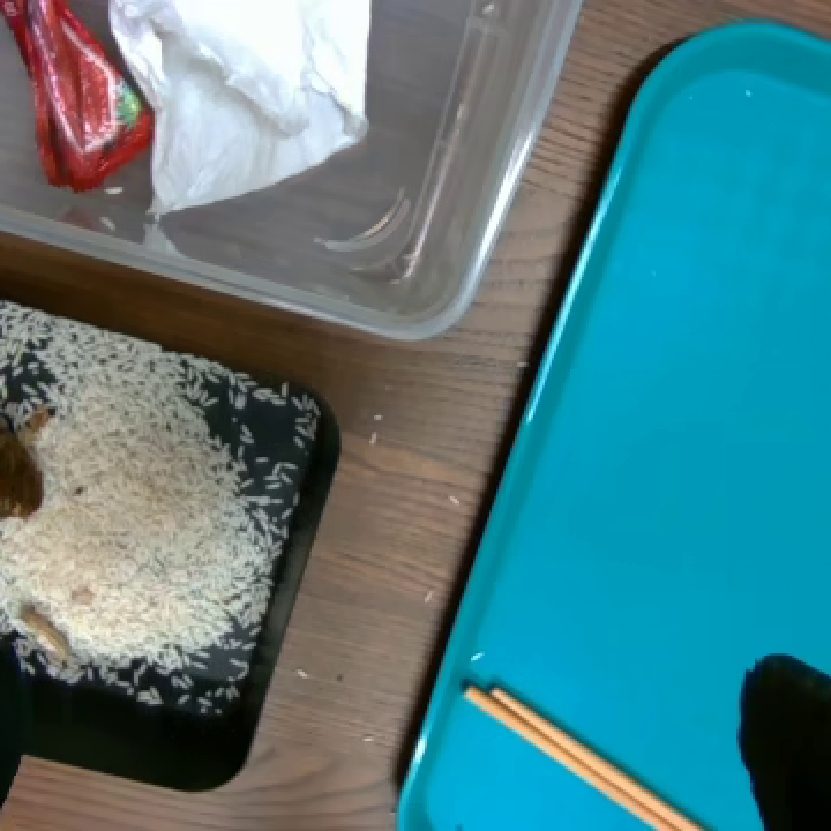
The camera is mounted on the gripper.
Query: image from the wrist: is it up or down to get on the red wrapper at (75, 105)
1: up
2: down
Result: 1
Query: Tell me the along-axis distance from the gripper's tips to the red wrapper at (75, 105).
1: 44 centimeters
2: 11 centimeters
3: 22 centimeters
4: 6 centimeters
Result: 3
Query: How far forward must the end effector still travel before its fingertips come level with the black tray at (208, 735)?
1: 18 centimeters
2: 29 centimeters
3: 47 centimeters
Result: 1
Query: For alignment with the red wrapper at (75, 105), what lateral step should the arm take?
1: left by 11 centimeters
2: right by 11 centimeters
Result: 1
Query: how far should the hand go to the side and up or down to be in front of the black tray at (208, 735)
1: right by 8 centimeters / up by 22 centimeters
2: left by 8 centimeters / down by 22 centimeters
3: right by 8 centimeters / down by 22 centimeters
4: left by 8 centimeters / up by 22 centimeters
Result: 2
